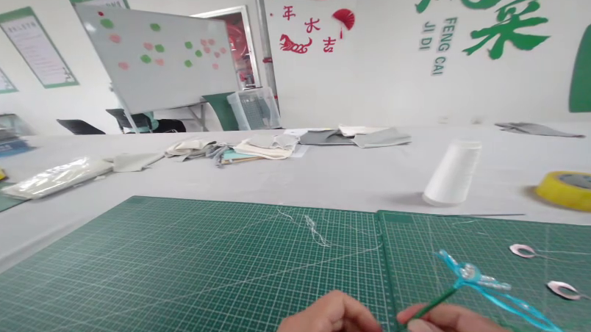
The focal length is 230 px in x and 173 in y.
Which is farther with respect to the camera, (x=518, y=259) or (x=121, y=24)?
(x=121, y=24)

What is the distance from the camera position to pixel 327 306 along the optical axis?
180 mm

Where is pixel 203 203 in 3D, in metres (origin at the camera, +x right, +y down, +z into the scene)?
(-0.224, 0.121, 0.537)

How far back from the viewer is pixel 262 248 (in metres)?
0.38

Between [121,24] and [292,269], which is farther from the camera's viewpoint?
[121,24]

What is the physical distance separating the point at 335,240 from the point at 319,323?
8.85 inches

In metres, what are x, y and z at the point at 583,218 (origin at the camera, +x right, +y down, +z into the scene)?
(0.509, 0.123, 0.432)

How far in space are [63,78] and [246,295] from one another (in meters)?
7.70

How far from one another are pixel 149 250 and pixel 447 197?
583 mm

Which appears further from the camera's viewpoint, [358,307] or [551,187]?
[551,187]

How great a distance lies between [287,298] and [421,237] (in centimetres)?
25.0

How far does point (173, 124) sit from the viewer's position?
420.3 centimetres

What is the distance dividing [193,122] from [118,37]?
220.0 cm

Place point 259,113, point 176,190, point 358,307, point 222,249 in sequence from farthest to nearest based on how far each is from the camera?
point 259,113, point 176,190, point 222,249, point 358,307

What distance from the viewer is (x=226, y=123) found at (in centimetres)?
244.4

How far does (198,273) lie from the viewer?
0.33 metres

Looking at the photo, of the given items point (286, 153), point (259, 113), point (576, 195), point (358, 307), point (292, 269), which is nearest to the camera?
point (358, 307)

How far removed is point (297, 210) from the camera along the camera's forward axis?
0.48 m

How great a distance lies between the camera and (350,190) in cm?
55.7

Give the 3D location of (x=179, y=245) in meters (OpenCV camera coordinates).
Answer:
(-0.212, 0.192, 0.399)

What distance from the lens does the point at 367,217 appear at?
1.449 ft

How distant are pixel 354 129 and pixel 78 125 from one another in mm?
2654

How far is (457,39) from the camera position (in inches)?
95.78
